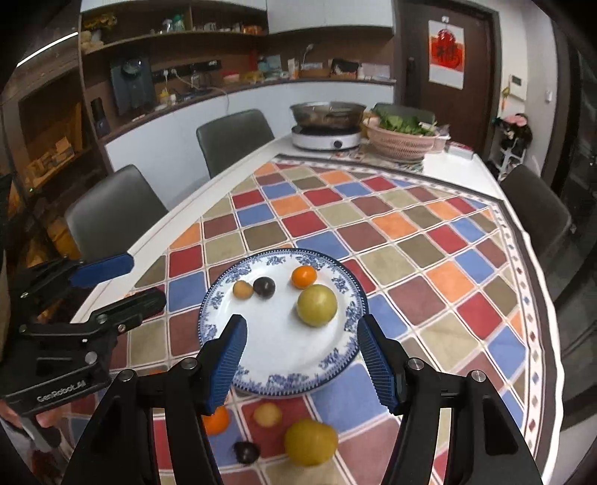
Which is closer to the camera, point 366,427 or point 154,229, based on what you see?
point 366,427

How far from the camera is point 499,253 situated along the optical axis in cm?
33.0

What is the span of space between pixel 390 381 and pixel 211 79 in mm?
1847

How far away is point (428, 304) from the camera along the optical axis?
0.278 m

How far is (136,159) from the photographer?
2.403ft

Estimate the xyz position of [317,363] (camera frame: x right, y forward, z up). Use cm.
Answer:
(1.6, 23.0, -11.5)

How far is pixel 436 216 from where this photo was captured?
416 mm

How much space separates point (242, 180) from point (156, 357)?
19.22 inches

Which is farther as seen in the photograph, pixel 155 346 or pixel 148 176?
pixel 148 176

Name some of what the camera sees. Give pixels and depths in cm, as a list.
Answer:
- small pale yellow fruit (267, 414): 18.1 cm

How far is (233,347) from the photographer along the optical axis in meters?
0.097

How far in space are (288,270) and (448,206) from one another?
400 millimetres

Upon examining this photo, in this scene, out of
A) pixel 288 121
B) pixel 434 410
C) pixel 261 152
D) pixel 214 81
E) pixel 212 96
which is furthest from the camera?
pixel 288 121

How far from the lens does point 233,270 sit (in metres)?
0.333

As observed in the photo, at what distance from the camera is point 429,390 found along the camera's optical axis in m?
0.060

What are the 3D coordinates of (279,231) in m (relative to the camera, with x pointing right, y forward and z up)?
(-0.040, 0.411, 0.046)

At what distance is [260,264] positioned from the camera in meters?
0.341

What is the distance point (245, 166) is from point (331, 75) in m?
1.514
